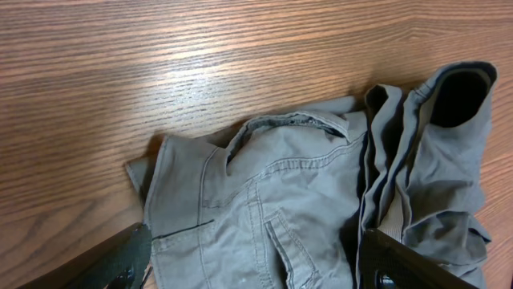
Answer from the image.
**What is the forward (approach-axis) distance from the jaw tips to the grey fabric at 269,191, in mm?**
116 millimetres

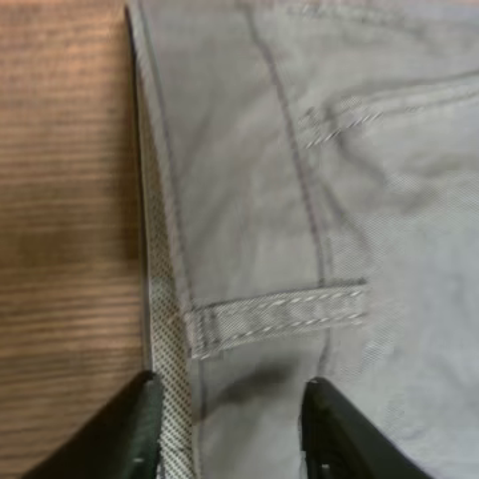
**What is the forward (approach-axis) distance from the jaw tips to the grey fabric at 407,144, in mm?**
101 millimetres

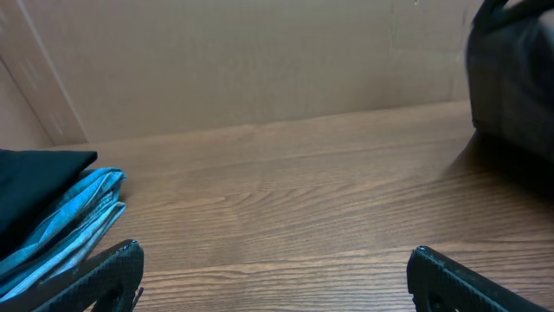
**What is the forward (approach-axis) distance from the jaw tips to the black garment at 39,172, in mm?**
211 millimetres

